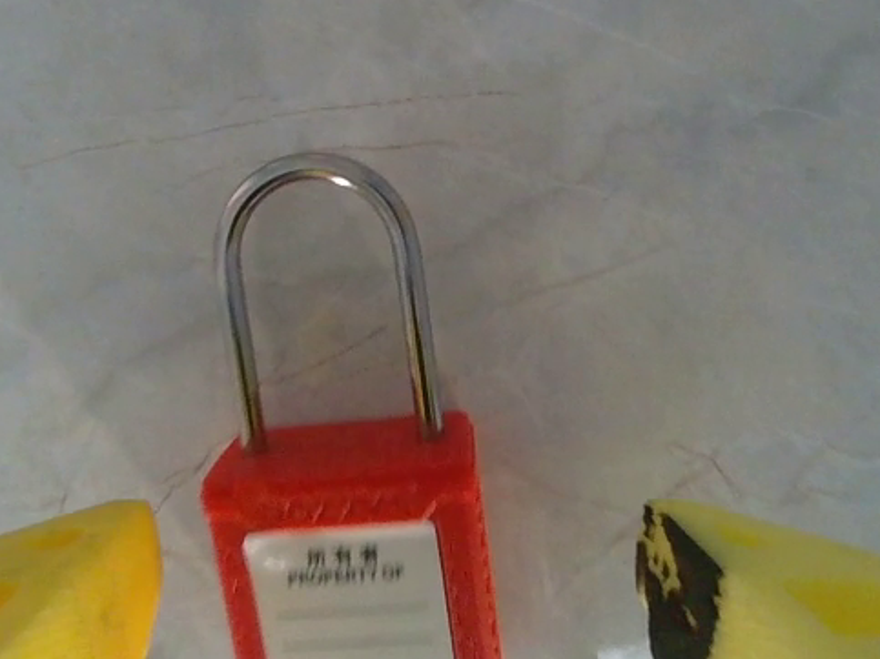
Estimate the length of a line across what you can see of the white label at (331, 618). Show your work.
Actual size ~ 2.7 cm
Opposite edges: (258, 624), (447, 610)
Apparent size = sqrt((447 - 258)**2 + (624 - 610)**2) = 190 px
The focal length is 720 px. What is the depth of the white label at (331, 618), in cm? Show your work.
Depth = focal length * actual size / apparent size = 720 * 2.7 / 190 = 10.2 cm
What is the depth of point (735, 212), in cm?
10.4
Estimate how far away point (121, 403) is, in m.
0.120
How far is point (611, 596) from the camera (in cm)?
11.7
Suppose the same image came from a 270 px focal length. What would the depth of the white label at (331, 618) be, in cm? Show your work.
Depth = focal length * actual size / apparent size = 270 * 2.7 / 190 = 3.8 cm
